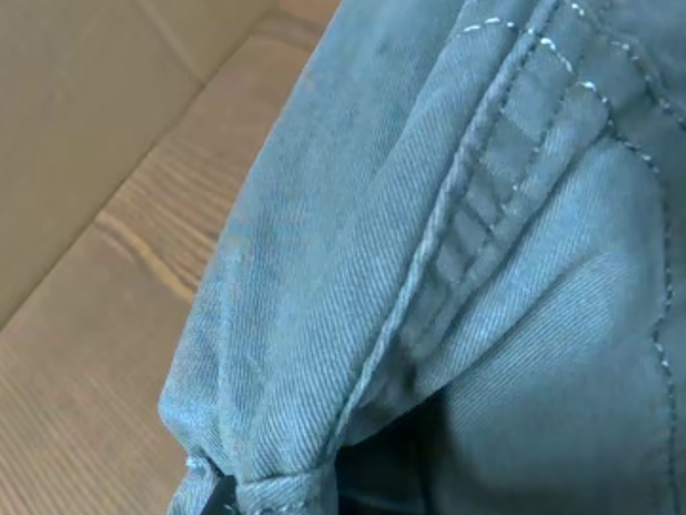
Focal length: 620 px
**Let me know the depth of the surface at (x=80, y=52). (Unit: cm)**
39.2cm

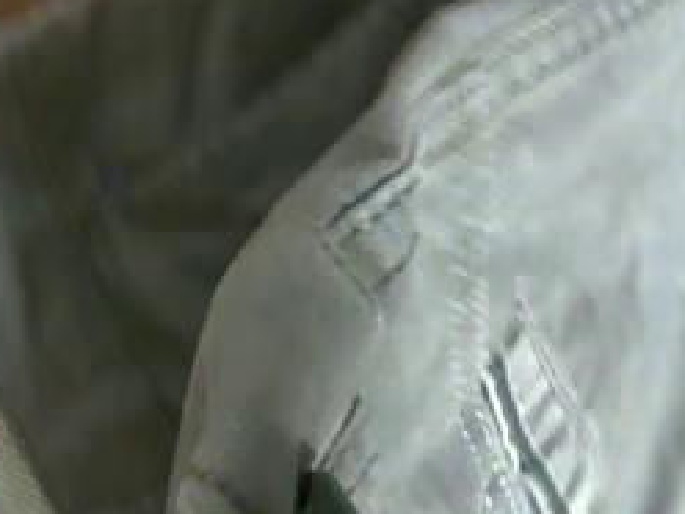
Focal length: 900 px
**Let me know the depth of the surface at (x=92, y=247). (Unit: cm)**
21.6cm

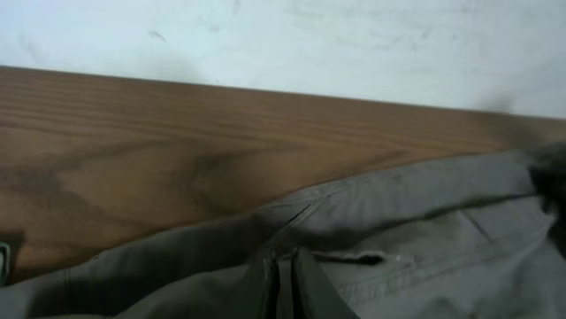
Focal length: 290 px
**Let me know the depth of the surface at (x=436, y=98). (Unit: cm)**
32.7cm

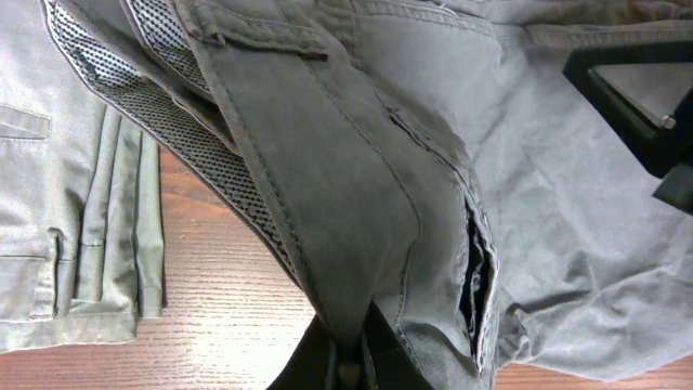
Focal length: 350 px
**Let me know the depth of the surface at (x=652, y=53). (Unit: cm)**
16.6cm

